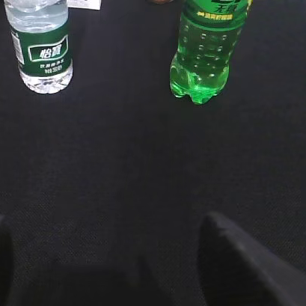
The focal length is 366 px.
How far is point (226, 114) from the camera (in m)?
0.345
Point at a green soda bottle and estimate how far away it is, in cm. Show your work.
Pixel: (208, 46)
Edge pixels: (178, 43), (232, 53)
Size in pixels = √((232 - 178)² + (53 - 43)²) = 55 px
Real size ≈ 4.7 cm
Distance = focal length · real size / size in pixels = 366 · 4.7 / 55 = 31.3 cm
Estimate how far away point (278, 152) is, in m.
0.316
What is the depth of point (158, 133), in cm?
33.2
